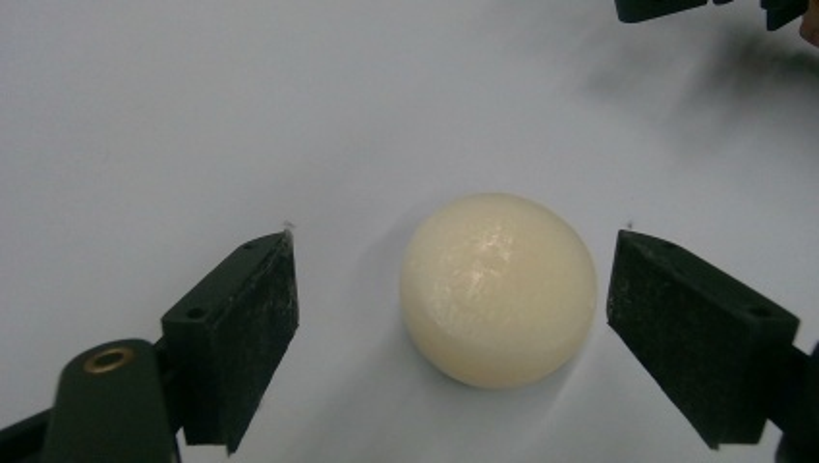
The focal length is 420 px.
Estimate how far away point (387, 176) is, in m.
0.196
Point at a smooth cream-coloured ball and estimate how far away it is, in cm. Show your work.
Location: (499, 282)
Endpoints: (400, 290), (595, 290)
Size in pixels = 595 − 400 = 195 px
Actual size ≈ 6.2 cm
Distance = focal length × actual size ÷ size in pixels = 420 × 6.2 ÷ 195 = 13.4 cm
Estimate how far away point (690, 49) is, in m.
0.249
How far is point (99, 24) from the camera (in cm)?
26.2
